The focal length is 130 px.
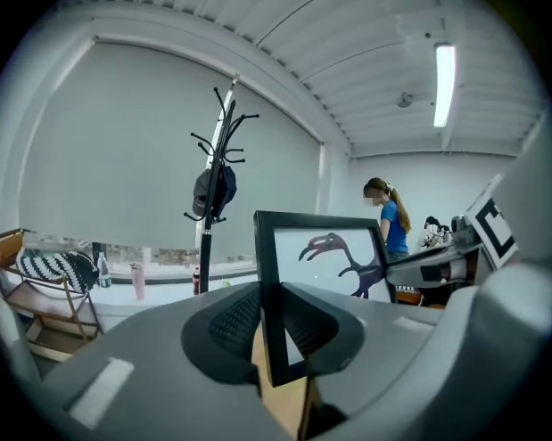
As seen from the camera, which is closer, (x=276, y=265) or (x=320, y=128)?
(x=276, y=265)

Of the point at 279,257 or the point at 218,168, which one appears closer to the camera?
the point at 279,257

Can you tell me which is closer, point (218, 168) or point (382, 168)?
point (218, 168)

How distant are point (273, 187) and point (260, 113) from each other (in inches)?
34.81

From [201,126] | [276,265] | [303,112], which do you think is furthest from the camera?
[303,112]

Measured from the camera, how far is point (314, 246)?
136mm

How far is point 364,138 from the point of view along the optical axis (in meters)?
2.087

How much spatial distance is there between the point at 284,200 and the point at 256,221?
5.114 feet

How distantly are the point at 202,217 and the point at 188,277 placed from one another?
32.36 inches

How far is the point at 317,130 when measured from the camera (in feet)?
6.052

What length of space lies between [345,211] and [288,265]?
2.780 meters

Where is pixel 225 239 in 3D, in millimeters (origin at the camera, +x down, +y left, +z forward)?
(175, 468, 1188)

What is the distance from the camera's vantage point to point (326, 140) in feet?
6.776

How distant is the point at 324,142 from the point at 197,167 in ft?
6.902

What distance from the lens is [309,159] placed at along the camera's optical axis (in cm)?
194.7

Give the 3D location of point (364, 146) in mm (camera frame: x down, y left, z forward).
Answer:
(-1543, -1862, 2321)

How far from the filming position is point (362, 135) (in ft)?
6.661

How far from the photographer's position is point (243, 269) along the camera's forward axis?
1.480 m

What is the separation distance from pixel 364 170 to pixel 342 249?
10.181 feet

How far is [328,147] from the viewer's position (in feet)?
6.771

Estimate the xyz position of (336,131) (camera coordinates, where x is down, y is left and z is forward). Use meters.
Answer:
(-1.516, -1.044, 1.932)

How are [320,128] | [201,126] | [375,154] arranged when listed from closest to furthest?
[201,126]
[320,128]
[375,154]

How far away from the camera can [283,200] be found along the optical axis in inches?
64.43
